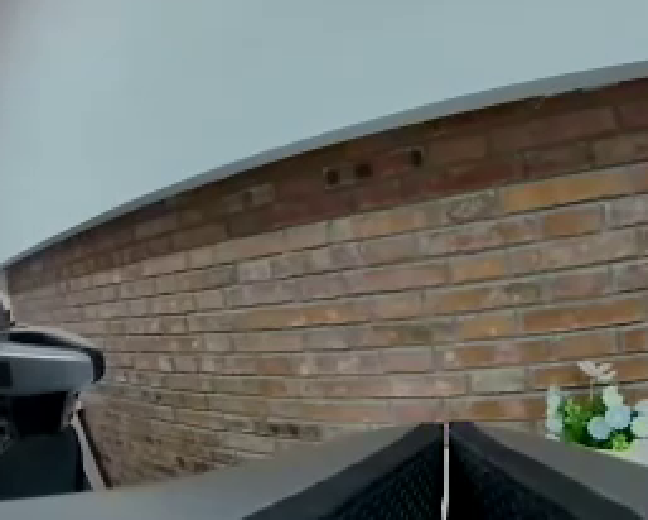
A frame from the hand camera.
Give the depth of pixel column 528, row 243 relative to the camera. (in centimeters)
62.6 cm.
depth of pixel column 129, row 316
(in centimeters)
133.2 cm.
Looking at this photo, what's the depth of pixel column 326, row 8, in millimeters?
627 mm.
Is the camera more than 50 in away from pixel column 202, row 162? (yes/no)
No.
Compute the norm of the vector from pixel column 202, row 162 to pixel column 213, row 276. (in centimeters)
34.9 cm.
